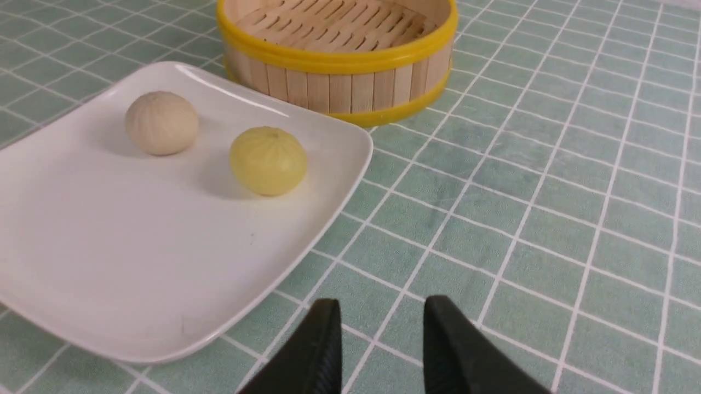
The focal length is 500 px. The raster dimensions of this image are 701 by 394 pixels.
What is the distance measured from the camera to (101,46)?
521 mm

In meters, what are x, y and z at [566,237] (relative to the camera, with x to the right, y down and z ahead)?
(0.143, 0.022, 0.347)

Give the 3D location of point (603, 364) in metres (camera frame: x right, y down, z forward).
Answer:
(0.135, 0.088, 0.278)

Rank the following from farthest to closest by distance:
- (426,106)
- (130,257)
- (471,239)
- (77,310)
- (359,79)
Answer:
(426,106), (359,79), (471,239), (130,257), (77,310)

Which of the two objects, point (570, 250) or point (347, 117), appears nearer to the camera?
point (570, 250)

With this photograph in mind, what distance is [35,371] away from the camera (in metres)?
0.264

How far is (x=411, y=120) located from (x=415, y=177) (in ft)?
0.261

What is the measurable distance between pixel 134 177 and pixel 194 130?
5.6 cm

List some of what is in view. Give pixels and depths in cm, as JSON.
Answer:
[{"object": "cream-white bun", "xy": [162, 123], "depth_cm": 36.7}, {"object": "plate", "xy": [136, 284], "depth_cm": 30.3}]

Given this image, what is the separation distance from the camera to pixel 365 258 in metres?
0.328

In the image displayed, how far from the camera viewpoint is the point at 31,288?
0.979 ft

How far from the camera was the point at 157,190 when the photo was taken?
36.1cm

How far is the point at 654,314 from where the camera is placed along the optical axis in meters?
0.303

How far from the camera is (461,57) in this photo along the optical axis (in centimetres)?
53.4

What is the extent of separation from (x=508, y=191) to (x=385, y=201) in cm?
9.6

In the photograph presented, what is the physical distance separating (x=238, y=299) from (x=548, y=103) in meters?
0.344

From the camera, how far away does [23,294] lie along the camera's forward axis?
0.966ft

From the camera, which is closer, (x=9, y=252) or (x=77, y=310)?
(x=77, y=310)
